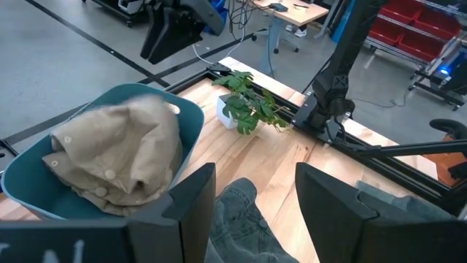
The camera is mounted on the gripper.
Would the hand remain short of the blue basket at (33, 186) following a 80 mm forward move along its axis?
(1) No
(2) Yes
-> 2
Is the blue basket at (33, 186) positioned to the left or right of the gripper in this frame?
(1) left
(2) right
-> 1
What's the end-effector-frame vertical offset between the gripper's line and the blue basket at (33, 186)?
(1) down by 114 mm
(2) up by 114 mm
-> 1
